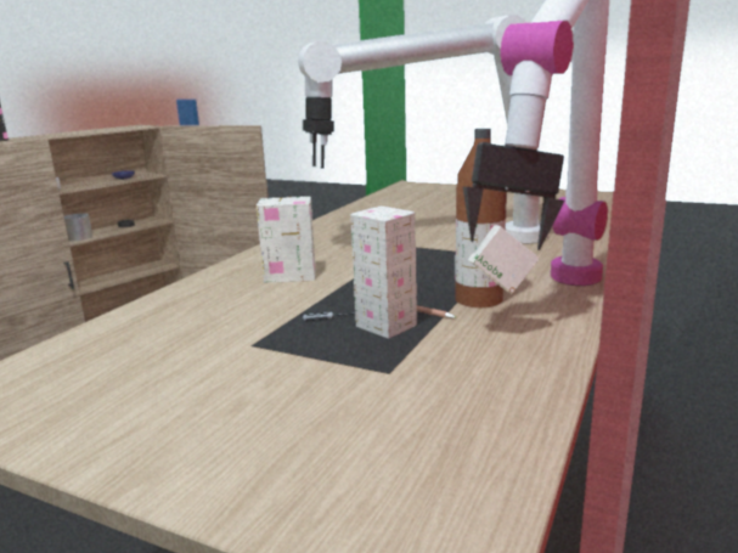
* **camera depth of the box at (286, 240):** 124.6 cm
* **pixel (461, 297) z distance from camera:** 111.4 cm
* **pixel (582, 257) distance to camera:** 118.7 cm
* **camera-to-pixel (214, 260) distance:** 248.1 cm
